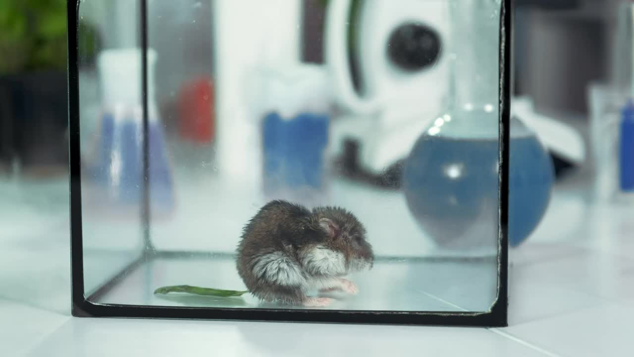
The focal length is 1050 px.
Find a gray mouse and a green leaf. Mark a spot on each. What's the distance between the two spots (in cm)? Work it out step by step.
Gray mouse: pixel (301, 252), depth ~ 53.3 cm
Green leaf: pixel (199, 291), depth ~ 55.7 cm
Difference in the image plane ~ 5.9 cm
Depth difference = 55.7 - 53.3 = 2.4 cm
Total distance = sqrt(difference in the image plane**2 + depth difference**2) = sqrt(5.9**2 + 2.4**2) = 6.4 cm
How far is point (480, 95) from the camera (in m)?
0.581
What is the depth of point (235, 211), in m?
0.572
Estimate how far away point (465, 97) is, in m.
0.588
